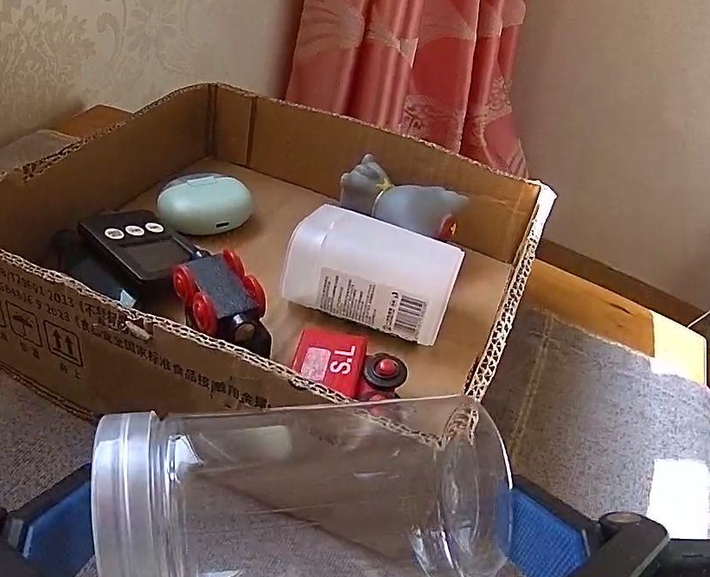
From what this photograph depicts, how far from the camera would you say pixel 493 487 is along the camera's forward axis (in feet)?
0.402

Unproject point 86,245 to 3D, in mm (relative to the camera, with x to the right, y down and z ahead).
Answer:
(-146, -25, 331)

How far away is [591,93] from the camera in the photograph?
1.281 m

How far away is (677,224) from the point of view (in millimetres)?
1343

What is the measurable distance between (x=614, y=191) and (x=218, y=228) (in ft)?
3.954

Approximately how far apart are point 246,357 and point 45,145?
0.360 metres

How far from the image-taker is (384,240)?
0.329 m

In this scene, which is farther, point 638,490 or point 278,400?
point 638,490

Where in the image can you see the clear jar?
(303, 514)

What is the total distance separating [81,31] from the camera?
1.694 ft

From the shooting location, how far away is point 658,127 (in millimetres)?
1259

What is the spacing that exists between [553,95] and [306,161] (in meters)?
1.033

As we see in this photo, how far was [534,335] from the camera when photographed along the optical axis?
15.47 inches

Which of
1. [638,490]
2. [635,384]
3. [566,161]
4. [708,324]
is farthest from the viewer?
[566,161]

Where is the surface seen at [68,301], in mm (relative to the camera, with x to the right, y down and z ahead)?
(-111, 4, 234)

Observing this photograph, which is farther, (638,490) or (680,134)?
(680,134)

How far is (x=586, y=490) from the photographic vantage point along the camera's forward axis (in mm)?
300

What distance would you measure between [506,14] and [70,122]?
888 mm
